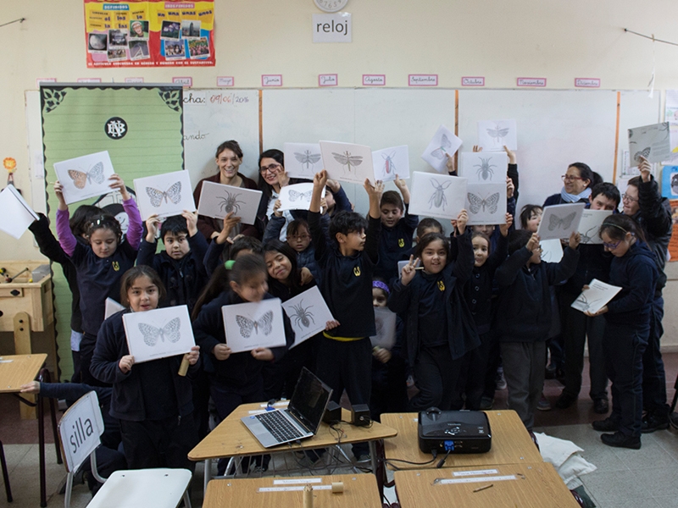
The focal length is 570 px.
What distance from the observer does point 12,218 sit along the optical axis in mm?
3326

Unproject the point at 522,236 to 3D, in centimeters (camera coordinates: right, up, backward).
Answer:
(115, 11, -360)

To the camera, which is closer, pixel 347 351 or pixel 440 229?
pixel 347 351

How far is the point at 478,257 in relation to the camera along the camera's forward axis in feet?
11.2

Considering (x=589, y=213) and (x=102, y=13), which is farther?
(x=102, y=13)

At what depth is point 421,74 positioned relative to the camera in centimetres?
474

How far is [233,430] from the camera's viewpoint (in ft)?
7.80

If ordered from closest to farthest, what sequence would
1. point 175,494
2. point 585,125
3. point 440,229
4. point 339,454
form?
point 175,494, point 339,454, point 440,229, point 585,125

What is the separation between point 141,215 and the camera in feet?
11.8

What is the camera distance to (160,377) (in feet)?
8.85

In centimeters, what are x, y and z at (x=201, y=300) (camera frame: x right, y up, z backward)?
(-72, -24, -300)

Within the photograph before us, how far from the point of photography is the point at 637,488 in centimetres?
305

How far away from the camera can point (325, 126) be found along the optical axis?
4.71m

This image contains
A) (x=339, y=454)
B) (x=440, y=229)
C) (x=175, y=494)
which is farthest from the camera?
(x=440, y=229)

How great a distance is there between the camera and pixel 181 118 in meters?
4.27

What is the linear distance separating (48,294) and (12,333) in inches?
29.4

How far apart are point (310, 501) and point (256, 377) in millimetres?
1329

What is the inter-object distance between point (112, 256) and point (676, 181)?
15.4 ft

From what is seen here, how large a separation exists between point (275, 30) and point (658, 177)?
354 centimetres

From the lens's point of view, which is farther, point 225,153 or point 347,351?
point 225,153

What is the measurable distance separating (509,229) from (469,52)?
1.62 metres

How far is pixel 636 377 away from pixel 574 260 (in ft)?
2.58

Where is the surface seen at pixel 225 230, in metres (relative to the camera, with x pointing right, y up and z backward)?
(-0.68, 0.14, -3.44)
